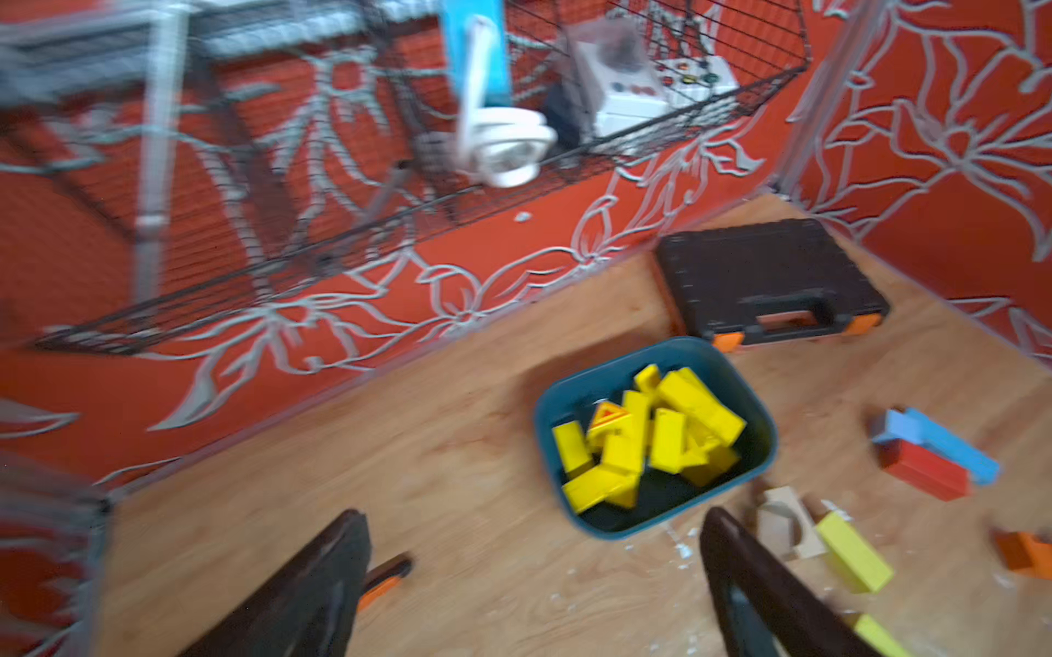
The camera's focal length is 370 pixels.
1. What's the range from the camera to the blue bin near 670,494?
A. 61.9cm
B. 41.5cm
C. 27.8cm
B
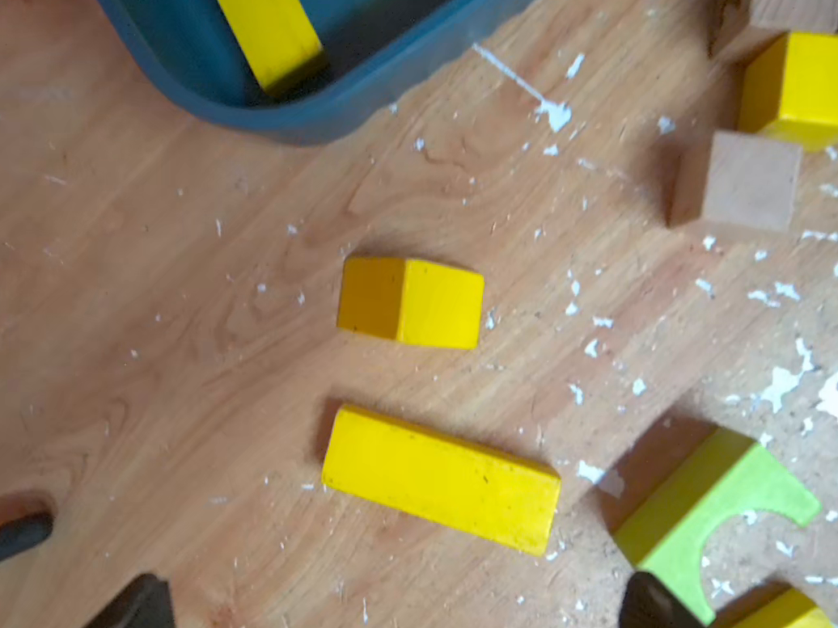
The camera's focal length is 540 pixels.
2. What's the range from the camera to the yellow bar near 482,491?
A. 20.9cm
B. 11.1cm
A
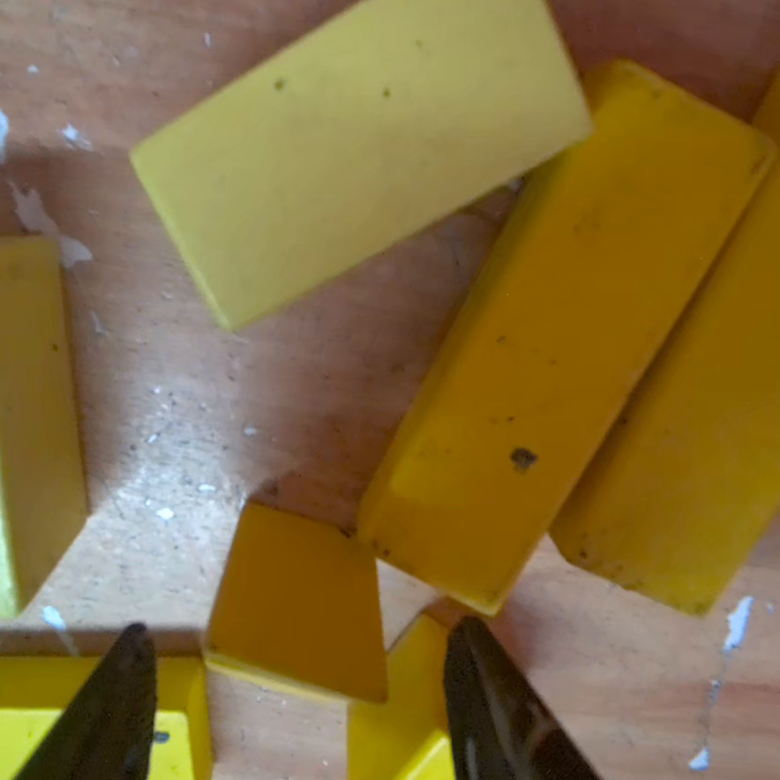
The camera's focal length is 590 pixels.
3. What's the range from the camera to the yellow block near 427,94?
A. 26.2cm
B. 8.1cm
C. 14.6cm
B
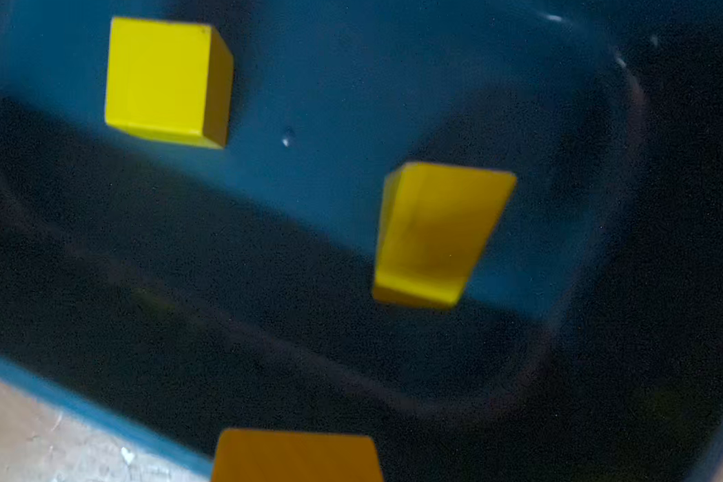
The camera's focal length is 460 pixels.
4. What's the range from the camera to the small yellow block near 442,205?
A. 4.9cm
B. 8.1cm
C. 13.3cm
C
